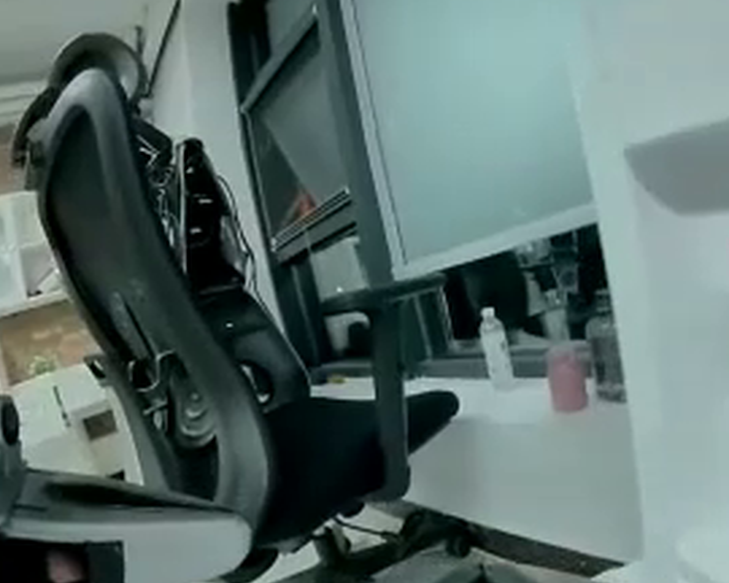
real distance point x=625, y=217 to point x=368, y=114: 137 centimetres.
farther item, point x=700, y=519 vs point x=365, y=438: Point x=365, y=438.
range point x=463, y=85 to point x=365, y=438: 99 centimetres.
